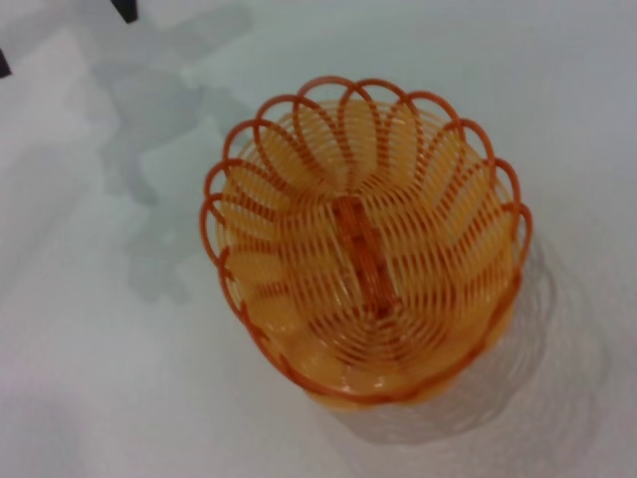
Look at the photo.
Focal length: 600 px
Q1. Could you tell me how far apart the spot at column 305, row 279 and the spot at column 182, row 119 really are? Use a full sentence.
A1. The 3D distance between the spot at column 305, row 279 and the spot at column 182, row 119 comes to 19.3 centimetres.

Q2. Are the camera and the spot at column 311, row 182 separated by more than 20 centimetres? Answer yes or no.
A2. Yes

Q3. If you measured straight from the spot at column 311, row 182 to the spot at column 65, row 444 with a ruler, what would you get? Use a full sentence.
A3. From the spot at column 311, row 182 to the spot at column 65, row 444 it is 17.2 centimetres.

Q4. Determine whether the spot at column 432, row 158 or the spot at column 182, row 119 is closer to the camera. Use a full sentence.
A4. The nearer to the camera, of the spot at column 432, row 158 and the spot at column 182, row 119, is the spot at column 432, row 158.

Q5. What's the range from the camera to the spot at column 42, row 196? Use a full sentence.
A5. The estimated depth of the spot at column 42, row 196 from the camera is 39.3 centimetres.

Q6. How far is the spot at column 65, row 444 from where the picture was taken? Use a full sentence.
A6. Looking through the camera, the spot at column 65, row 444 is about 27.8 centimetres away.

Q7. Please determine how far apart the spot at column 42, row 196 and the spot at column 432, row 158 are. Use a full sentence.
A7. The Euclidean distance from the spot at column 42, row 196 to the spot at column 432, row 158 measures 25.3 centimetres.

